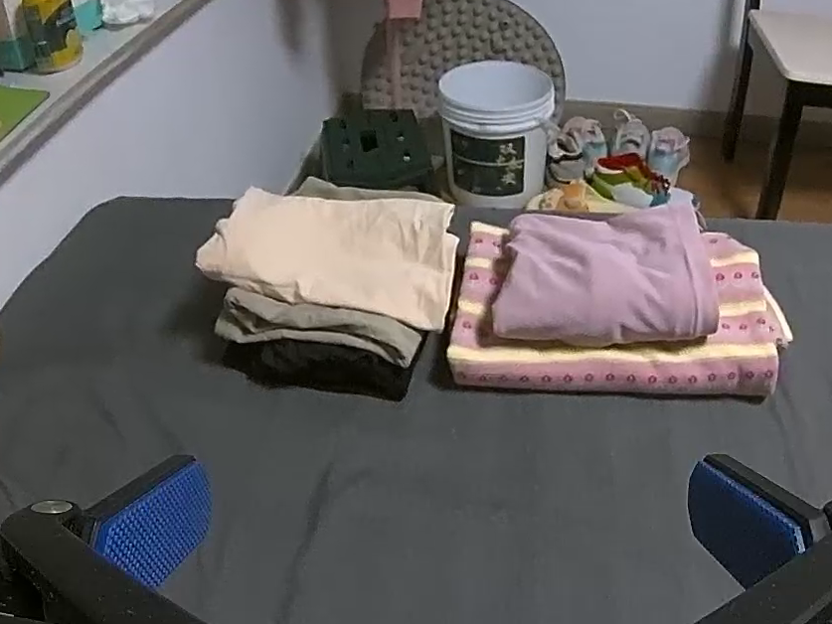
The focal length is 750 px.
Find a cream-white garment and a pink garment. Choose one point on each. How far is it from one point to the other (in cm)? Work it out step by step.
Cream-white garment: at (365, 254), depth ~ 63.0 cm
Pink garment: at (586, 281), depth ~ 57.5 cm
Gap across the image ~ 17.8 cm
Depth gap = 63.0 - 57.5 = 5.5 cm
Straight-line distance = sqrt(gap across the image**2 + depth gap**2) = sqrt(17.8**2 + 5.5**2) = 18.6 cm
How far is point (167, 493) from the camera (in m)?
0.116
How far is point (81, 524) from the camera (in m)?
0.095
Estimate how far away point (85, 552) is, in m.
0.082
